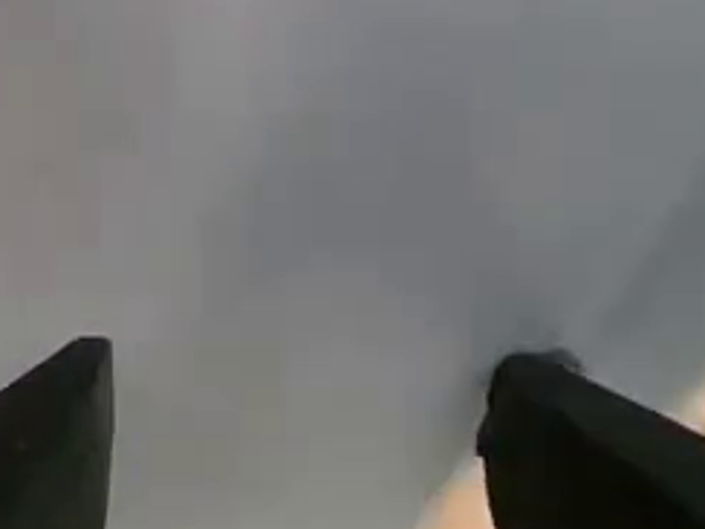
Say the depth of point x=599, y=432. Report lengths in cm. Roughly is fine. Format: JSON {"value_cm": 8}
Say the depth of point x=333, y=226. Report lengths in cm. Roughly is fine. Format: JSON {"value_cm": 13}
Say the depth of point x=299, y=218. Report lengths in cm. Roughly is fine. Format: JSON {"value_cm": 13}
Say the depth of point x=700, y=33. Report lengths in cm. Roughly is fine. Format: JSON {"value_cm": 10}
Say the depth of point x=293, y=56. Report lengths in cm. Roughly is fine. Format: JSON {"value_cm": 12}
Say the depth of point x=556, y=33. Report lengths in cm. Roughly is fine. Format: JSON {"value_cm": 11}
